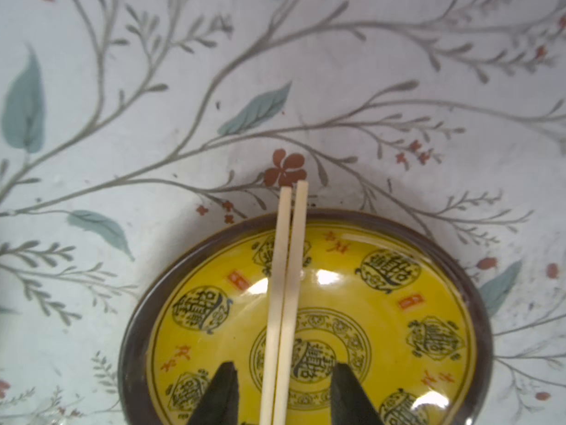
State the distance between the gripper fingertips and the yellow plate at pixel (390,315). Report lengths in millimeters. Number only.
61
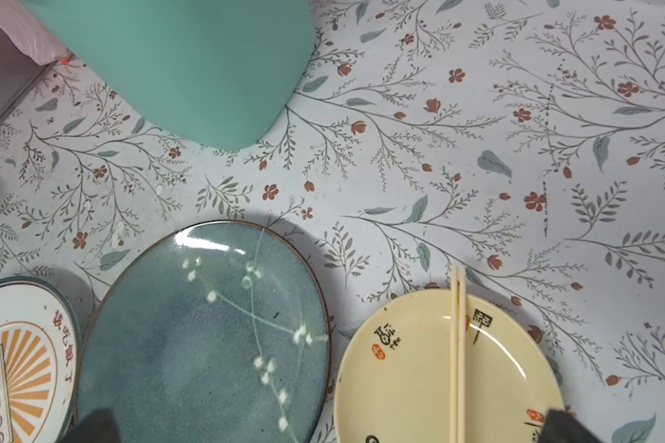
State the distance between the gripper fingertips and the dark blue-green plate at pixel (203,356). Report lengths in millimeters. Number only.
294
